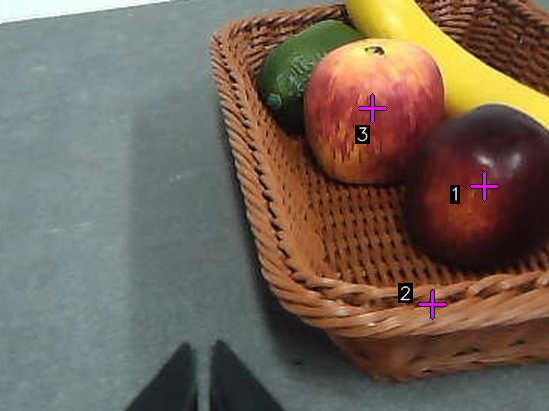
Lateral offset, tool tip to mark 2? right 6.9 centimetres
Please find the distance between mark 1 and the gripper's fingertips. ~17.8 centimetres
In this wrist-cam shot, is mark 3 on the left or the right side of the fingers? right
